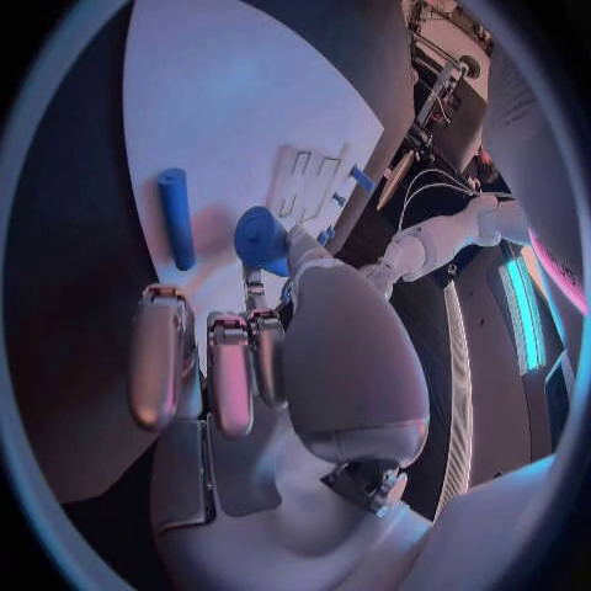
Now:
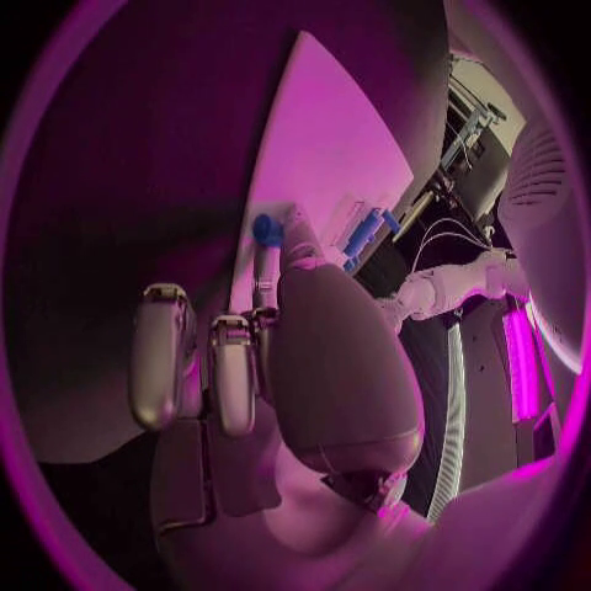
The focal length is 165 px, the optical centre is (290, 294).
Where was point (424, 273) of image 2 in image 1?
[410, 231]
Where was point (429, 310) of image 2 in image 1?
[420, 270]
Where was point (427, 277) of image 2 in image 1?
[415, 234]
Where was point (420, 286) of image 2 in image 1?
[408, 245]
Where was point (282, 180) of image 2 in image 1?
[171, 145]
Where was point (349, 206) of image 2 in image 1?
[293, 160]
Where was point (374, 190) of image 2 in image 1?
[330, 140]
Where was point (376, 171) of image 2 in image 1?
[324, 115]
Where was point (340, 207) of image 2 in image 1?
[282, 164]
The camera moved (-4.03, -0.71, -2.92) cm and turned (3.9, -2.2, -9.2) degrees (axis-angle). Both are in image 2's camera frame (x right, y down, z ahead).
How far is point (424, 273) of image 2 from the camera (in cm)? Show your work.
Same point in image 1: (410, 231)
Lens distortion: too large to triangulate
Estimated depth ≈ 36.2 cm
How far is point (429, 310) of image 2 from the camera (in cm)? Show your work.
Same point in image 1: (420, 270)
Lens distortion: too large to triangulate
Estimated depth ≈ 34.9 cm
